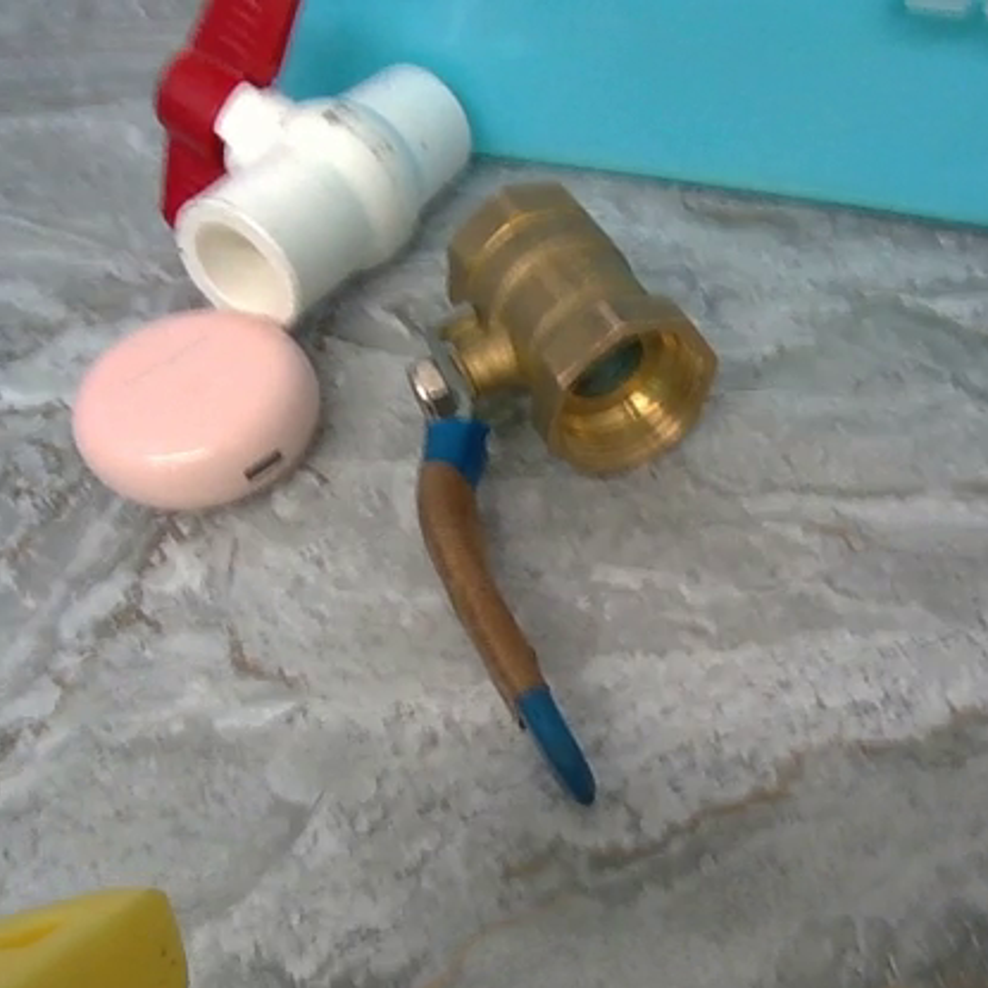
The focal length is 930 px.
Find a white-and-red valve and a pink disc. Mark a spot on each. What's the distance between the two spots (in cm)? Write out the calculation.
White-and-red valve: pixel (315, 179), depth ≈ 20.5 cm
Pink disc: pixel (196, 410), depth ≈ 18.5 cm
Offset across the image ≈ 5.7 cm
Depth offset = 20.5 - 18.5 = 2.0 cm
Total distance = sqrt(offset across the image^2 + depth offset^2) = sqrt(5.7^2 + 2.0^2) = 6.0 cm
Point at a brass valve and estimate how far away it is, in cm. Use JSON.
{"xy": [577, 353], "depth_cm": 17.3}
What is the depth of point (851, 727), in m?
0.164
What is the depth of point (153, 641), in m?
0.177
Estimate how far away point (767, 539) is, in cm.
18.9
